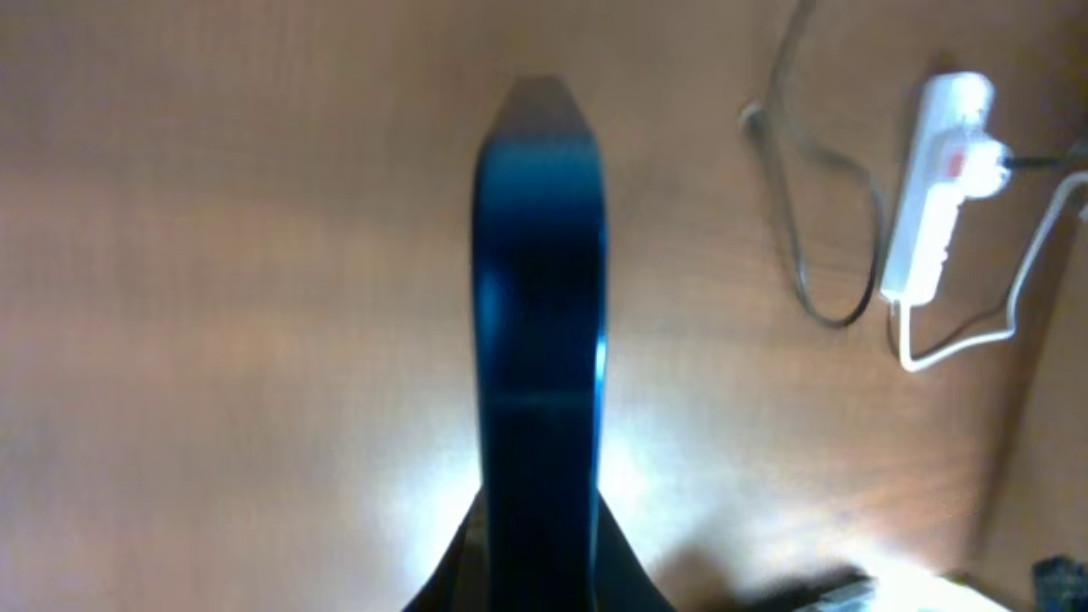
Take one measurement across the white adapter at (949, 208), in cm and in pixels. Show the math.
Real size ≈ 20.3 cm
Edge pixels: (929, 301), (979, 75)
Apparent size = √((979 - 929)² + (301 - 75)²) = 231 px
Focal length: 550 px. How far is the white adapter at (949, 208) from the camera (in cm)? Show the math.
Distance from the camera = focal length · real size / apparent size = 550 · 20.3 / 231 = 48.3 cm
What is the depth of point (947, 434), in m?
0.677
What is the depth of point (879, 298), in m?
0.526
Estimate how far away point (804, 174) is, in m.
0.430
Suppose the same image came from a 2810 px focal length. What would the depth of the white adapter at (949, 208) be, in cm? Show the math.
Distance from the camera = focal length · real size / apparent size = 2810 · 20.3 / 231 = 246.9 cm
